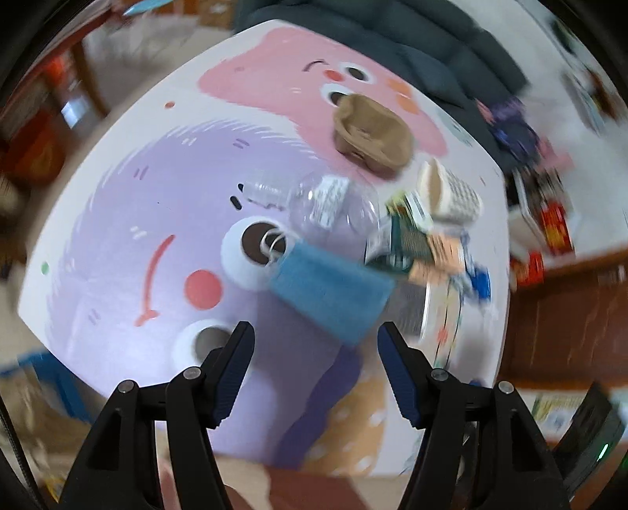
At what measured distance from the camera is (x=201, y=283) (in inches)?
7.31

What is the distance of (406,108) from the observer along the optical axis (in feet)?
1.147

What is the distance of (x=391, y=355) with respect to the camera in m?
0.093

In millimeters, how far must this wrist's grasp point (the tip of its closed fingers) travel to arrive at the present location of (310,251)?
70

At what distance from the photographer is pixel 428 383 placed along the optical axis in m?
0.069

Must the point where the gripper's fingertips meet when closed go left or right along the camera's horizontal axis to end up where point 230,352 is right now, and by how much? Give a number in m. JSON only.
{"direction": "left", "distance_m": 0.032}

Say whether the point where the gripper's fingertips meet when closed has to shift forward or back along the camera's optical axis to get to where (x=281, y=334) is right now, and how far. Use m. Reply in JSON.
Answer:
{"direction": "forward", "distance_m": 0.069}

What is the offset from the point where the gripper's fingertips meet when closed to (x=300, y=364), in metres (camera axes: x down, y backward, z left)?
(0.052, -0.069, 0.011)

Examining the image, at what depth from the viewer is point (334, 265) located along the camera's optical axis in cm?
17.8

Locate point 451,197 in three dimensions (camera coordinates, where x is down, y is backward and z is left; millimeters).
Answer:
(-83, -254, -169)

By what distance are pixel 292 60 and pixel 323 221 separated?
0.294 meters

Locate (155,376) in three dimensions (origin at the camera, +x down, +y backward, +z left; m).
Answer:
(0.092, -0.154, 0.132)

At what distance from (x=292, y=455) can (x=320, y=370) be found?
93 millimetres

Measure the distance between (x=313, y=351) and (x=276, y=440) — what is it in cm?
9.3

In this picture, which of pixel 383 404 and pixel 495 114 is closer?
pixel 383 404

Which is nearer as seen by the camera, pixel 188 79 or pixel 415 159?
pixel 188 79

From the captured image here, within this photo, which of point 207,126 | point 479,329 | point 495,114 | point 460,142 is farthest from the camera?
point 495,114

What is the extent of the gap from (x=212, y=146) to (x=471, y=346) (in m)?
0.415

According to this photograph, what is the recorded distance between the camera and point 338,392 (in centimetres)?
20.5

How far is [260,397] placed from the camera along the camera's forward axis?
18.1cm

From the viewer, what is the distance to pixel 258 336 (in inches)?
7.59

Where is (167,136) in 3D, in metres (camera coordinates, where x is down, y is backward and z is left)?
(-0.137, -0.197, 0.157)

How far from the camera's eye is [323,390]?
20.1 centimetres

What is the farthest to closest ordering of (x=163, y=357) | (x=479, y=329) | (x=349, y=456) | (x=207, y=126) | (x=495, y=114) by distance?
1. (x=495, y=114)
2. (x=479, y=329)
3. (x=207, y=126)
4. (x=349, y=456)
5. (x=163, y=357)

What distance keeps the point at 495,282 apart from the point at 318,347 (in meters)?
0.338

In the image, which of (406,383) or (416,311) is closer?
(406,383)

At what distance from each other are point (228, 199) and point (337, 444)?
261 mm
